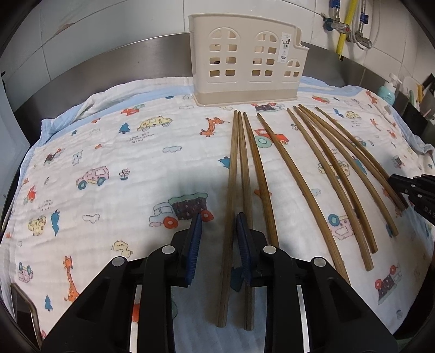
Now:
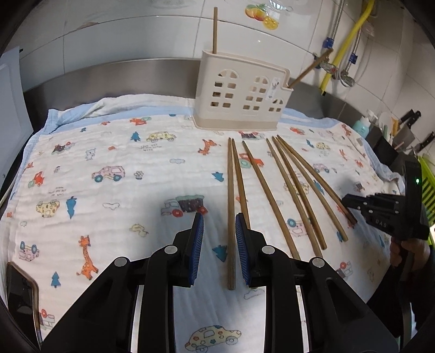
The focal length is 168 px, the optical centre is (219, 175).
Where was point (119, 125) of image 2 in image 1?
[109, 119]
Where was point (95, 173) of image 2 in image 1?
[79, 179]
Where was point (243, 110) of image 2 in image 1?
[252, 76]
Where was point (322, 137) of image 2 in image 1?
[349, 106]
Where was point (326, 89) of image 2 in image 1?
[342, 53]
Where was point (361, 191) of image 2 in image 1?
[401, 167]
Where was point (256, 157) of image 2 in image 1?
[277, 132]
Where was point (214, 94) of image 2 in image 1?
[212, 61]
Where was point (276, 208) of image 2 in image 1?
[312, 200]
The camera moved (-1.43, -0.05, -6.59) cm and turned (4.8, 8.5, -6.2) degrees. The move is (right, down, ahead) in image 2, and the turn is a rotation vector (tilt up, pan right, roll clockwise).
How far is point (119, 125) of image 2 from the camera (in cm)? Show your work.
Match in image 1: (109, 119)
Lens distortion: too large to triangulate
Depth by eye ≈ 27.2 cm
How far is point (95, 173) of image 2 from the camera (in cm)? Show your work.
Match in image 1: (79, 179)
Lens distortion: too large to triangulate
Depth by eye ≈ 18.9 cm
